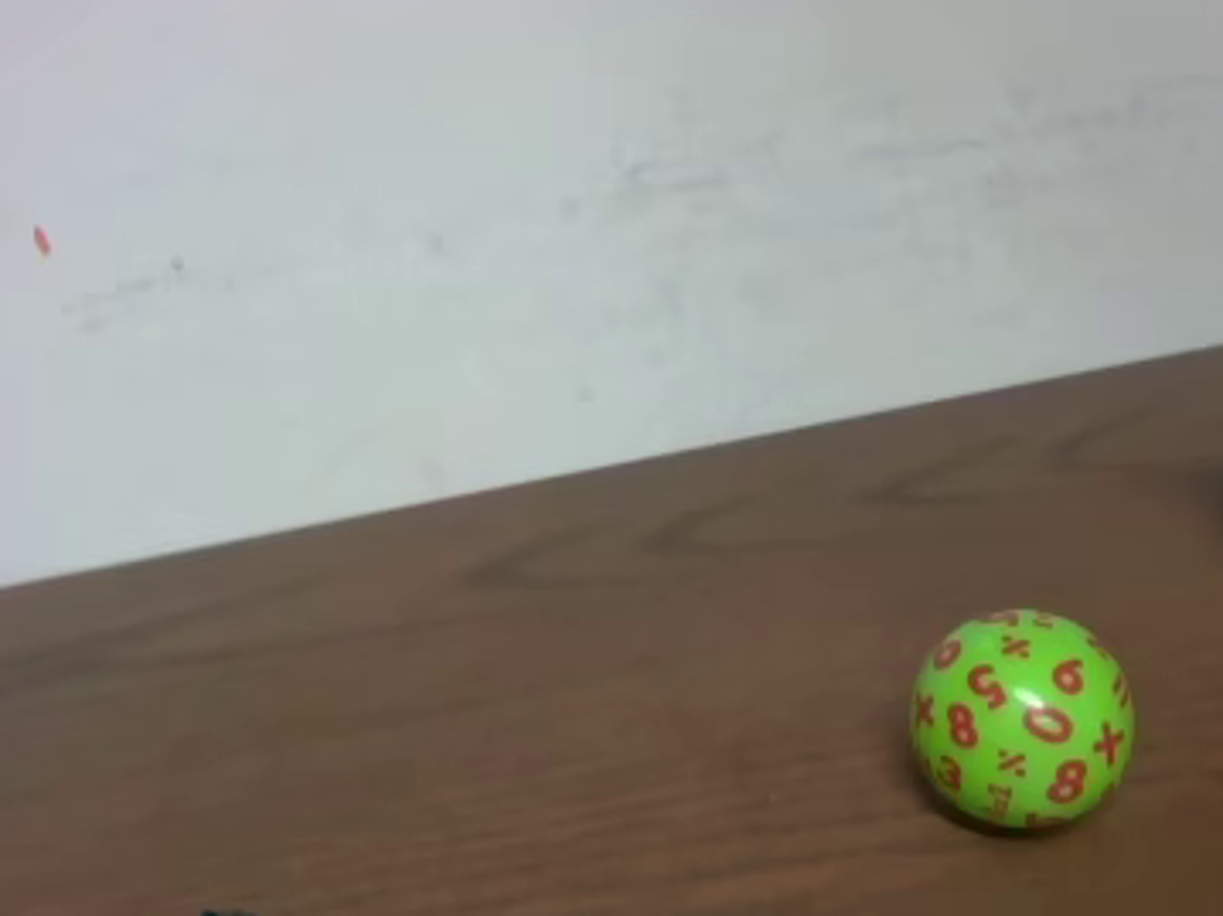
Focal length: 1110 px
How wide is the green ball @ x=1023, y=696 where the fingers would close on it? ~6.3 centimeters
